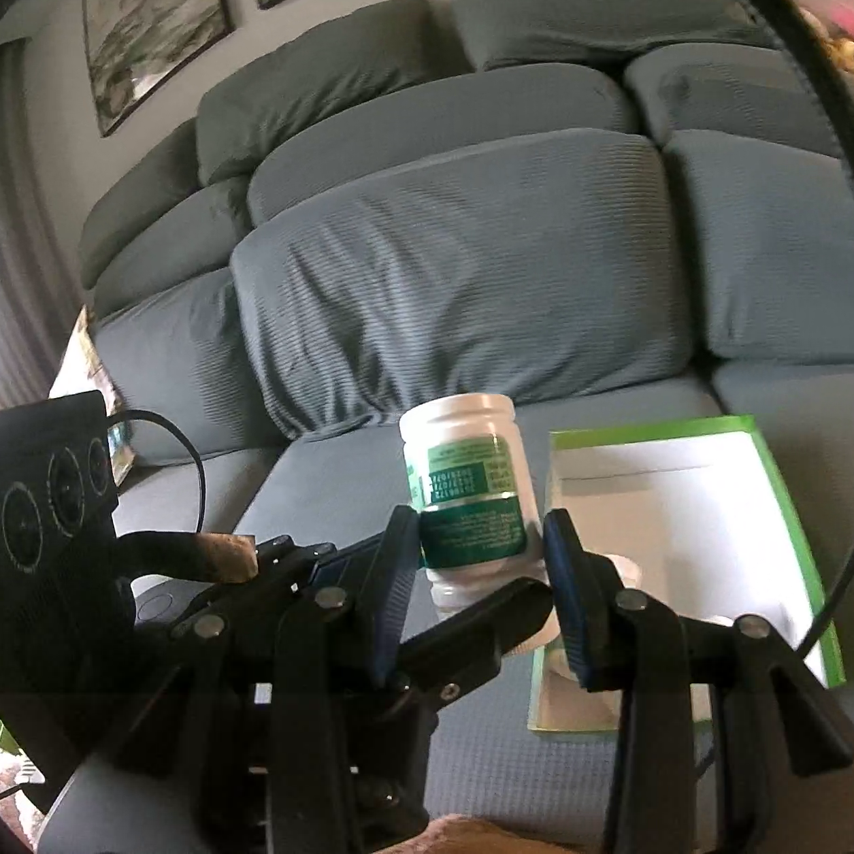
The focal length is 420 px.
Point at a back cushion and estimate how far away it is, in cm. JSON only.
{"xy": [518, 269], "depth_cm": 48.6}
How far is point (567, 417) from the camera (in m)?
0.537
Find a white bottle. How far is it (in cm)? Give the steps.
Pixel: (469, 480)
Endpoints: (420, 512), (532, 490)
Span in the image = sqrt((532 - 420)^2 + (512 - 490)^2) = 114 px
Actual span ≈ 3.4 cm
Distance from the camera = focal length * actual span / span in the image = 420 * 3.4 / 114 = 12.5 cm
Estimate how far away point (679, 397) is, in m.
0.512
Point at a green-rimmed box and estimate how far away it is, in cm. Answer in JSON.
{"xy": [688, 499], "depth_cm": 37.2}
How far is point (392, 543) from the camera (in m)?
0.097
